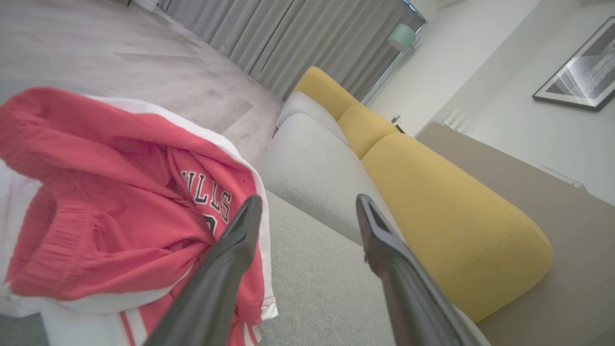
Prompt: please estimate depth for the spot at (178, 268)
I need it in mm. Format: JSON
Response: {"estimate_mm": 152}

Prompt: Estimate how far from the lens the spot at (83, 173) is. I need it in mm. Format: JSON
Response: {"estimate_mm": 144}

Prompt: Tell me how far into the scene the spot at (190, 215) sits, measured from the camera. I need it in mm. Format: JSON
Response: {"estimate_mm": 171}

Prompt: Which one is less deep in the scene, the garment seen at (116, 216) or the spot at (81, 257)? Format: JSON
Response: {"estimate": "spot at (81, 257)"}

